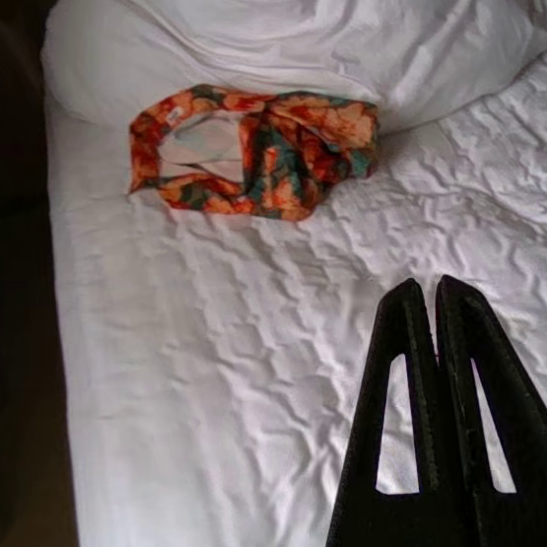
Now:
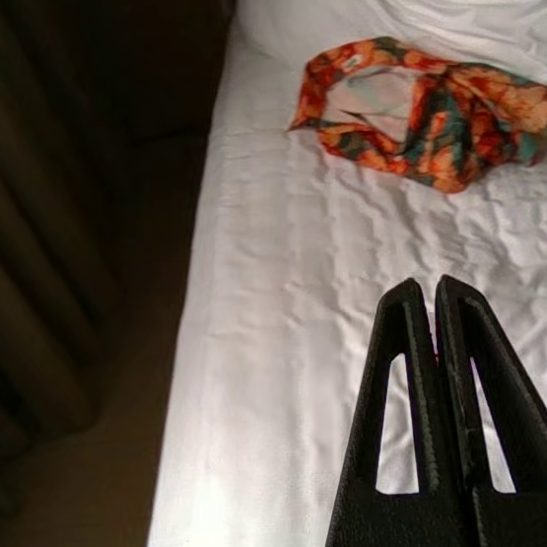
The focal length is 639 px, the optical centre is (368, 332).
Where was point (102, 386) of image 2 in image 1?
[4, 489]
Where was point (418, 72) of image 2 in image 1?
[239, 113]
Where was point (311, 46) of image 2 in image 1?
[132, 107]
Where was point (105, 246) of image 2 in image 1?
out of view
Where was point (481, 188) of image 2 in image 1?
[327, 209]
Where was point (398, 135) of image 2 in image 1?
[237, 176]
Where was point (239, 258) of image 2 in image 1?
[111, 334]
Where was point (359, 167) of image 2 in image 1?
[207, 215]
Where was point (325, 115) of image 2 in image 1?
[162, 172]
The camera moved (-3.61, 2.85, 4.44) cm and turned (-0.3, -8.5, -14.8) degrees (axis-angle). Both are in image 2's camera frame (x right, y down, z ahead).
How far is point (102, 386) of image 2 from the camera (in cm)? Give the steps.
Match in image 1: (4, 489)
Lens distortion: small
Without the rotation = (4, 489) rotated by (0.3, 8.5, 14.8) degrees = (95, 395)
Parallax in y = 395 - 386 = 9 px, too small to triangulate
Depth by eye ≈ 160.4 cm
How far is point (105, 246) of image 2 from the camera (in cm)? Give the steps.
Match in image 1: out of view, so can't triangulate
Depth by eye ≈ 178.3 cm
